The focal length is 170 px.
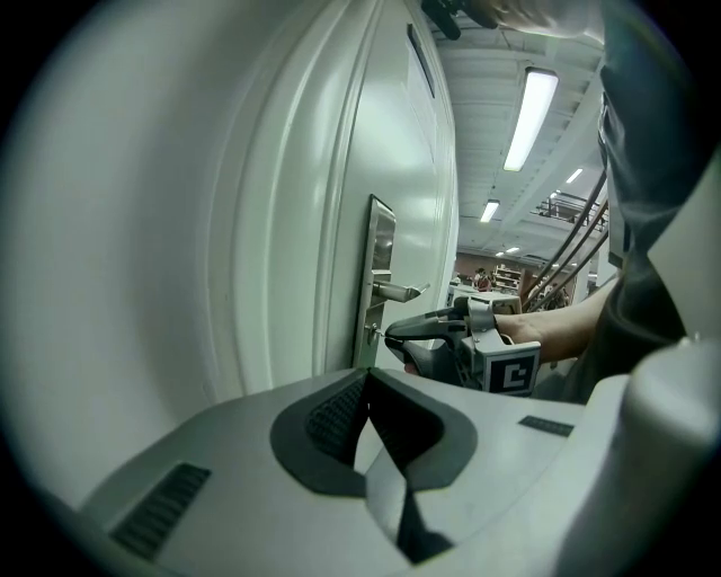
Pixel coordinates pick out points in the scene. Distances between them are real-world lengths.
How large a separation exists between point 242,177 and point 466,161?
2.83 meters

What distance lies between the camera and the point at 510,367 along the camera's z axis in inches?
4.91

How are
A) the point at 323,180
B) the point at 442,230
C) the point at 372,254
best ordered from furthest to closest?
1. the point at 442,230
2. the point at 372,254
3. the point at 323,180

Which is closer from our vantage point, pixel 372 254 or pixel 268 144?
pixel 268 144

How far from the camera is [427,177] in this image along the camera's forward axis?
0.47 metres

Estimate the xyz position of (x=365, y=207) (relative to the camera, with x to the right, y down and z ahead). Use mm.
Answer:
(4, -103, 211)

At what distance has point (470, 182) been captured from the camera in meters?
2.27

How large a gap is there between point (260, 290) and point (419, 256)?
1.679ft

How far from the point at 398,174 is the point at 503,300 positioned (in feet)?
0.91

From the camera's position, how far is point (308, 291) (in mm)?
146

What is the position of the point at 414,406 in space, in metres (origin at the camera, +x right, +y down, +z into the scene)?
(0.023, 0.054, 0.065)

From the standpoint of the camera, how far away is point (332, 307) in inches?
7.48

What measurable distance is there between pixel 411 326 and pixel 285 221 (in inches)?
7.63

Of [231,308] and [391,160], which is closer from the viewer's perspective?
[231,308]

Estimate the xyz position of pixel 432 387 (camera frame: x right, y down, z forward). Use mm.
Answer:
(36, 52, 77)

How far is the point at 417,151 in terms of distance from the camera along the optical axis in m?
0.35

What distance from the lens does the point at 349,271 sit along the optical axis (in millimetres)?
208

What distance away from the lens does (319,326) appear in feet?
0.56

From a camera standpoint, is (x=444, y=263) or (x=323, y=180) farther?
(x=444, y=263)

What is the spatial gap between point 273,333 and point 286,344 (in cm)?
2.1

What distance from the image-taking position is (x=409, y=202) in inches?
14.15

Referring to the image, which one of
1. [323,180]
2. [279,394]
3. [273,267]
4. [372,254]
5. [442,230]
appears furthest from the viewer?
[442,230]

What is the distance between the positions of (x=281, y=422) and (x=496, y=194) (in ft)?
12.26
